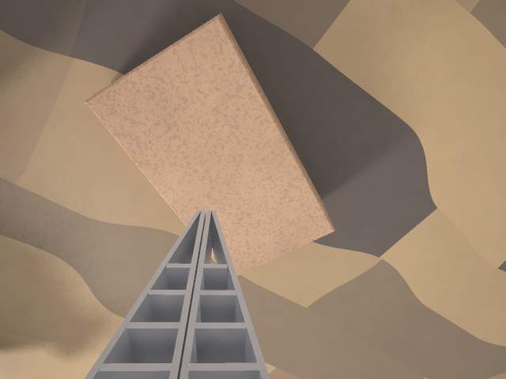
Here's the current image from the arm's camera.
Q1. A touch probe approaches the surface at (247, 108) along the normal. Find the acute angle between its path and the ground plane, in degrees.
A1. 90°

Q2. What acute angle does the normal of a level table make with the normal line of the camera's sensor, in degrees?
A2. 29°

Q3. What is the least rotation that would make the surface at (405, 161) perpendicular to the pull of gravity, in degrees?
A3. 0°

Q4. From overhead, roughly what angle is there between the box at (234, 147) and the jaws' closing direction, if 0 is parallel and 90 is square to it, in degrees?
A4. 58°

